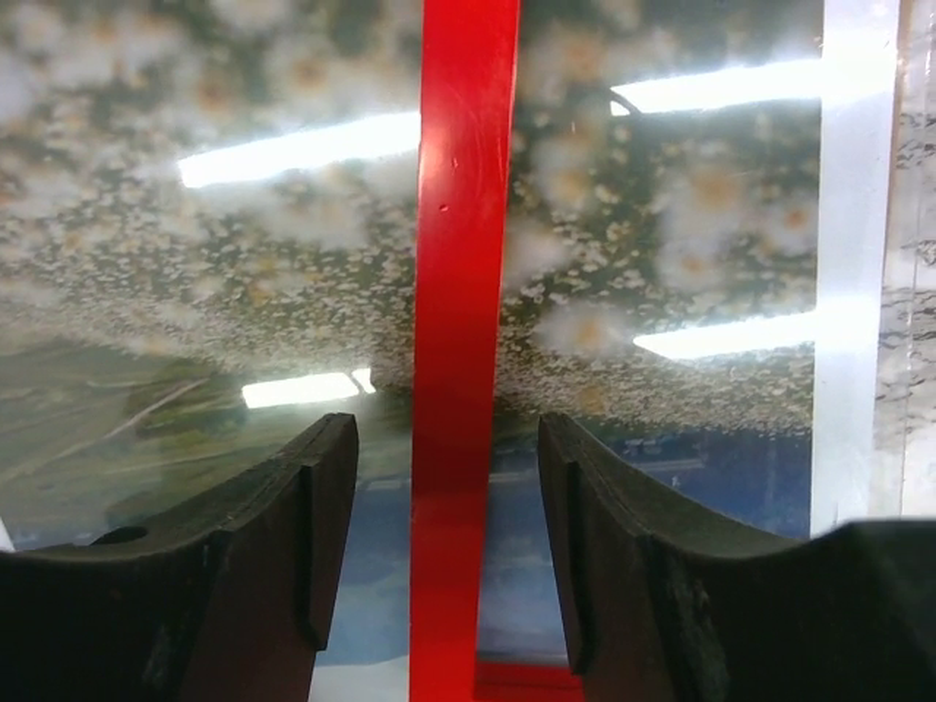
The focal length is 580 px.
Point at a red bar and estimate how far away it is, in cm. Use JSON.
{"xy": [470, 35], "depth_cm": 12.6}
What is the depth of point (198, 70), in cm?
14.8
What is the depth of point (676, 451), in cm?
17.0
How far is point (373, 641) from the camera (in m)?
0.202
